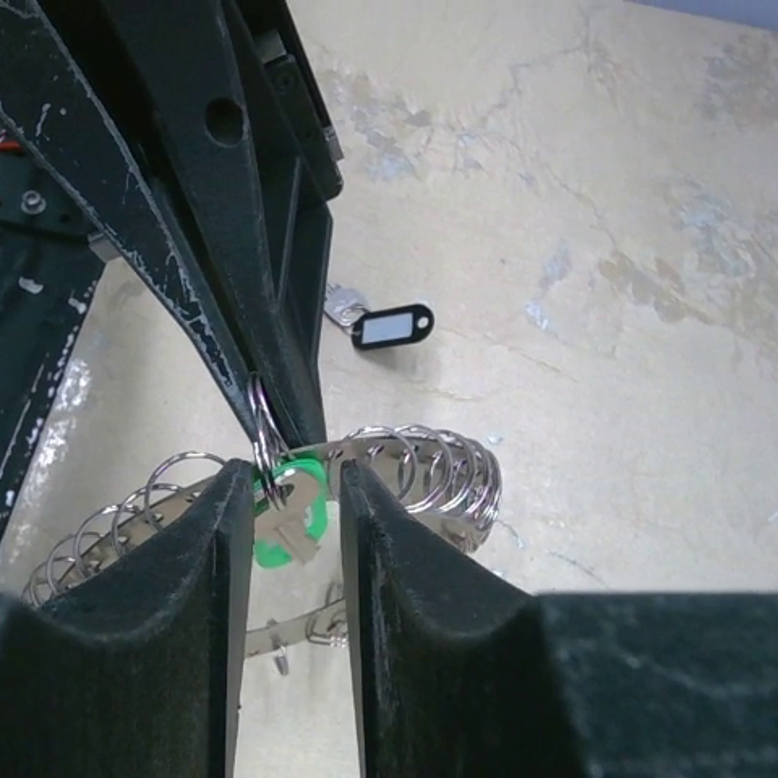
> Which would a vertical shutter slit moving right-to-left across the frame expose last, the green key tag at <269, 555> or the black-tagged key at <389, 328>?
the green key tag
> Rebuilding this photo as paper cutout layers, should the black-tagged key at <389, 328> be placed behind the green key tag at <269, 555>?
yes
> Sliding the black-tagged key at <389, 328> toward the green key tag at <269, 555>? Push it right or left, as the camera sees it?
left
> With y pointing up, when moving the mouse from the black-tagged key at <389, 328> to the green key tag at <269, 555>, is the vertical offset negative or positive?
negative
